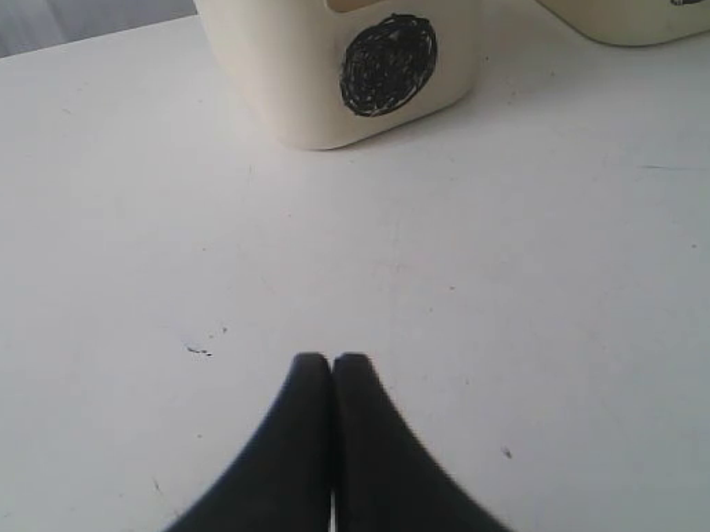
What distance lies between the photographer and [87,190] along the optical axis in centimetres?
47.1

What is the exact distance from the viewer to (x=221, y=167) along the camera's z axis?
1.540 feet

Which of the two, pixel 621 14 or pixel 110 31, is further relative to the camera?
pixel 110 31

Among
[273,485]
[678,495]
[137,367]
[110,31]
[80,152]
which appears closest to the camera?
[273,485]

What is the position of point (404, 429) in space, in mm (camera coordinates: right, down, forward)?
(6, 21, 90)

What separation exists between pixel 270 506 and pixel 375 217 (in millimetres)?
337

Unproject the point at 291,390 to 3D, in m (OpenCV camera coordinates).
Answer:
(-0.009, 0.018, 0.102)

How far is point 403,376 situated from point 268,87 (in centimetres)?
21.6

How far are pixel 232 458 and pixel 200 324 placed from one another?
0.087 m

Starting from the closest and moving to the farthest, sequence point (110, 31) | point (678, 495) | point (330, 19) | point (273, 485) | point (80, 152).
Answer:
point (273, 485) < point (678, 495) < point (330, 19) < point (80, 152) < point (110, 31)

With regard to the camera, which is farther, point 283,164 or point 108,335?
point 283,164

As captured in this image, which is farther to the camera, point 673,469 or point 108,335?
point 108,335

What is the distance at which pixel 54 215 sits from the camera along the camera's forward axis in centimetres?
45.4

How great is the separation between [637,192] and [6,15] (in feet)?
2.149

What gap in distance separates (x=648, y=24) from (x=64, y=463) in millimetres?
452

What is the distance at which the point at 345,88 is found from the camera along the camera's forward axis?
0.425 metres

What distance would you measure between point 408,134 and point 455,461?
0.253 meters

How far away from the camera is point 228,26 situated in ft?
1.366

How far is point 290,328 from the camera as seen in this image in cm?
34.7

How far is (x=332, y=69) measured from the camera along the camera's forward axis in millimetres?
411

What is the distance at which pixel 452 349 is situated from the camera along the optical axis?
32.2 centimetres

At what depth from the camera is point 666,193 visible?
1.263 ft

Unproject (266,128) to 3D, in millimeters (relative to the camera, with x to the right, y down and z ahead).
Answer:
(-66, -103, 499)
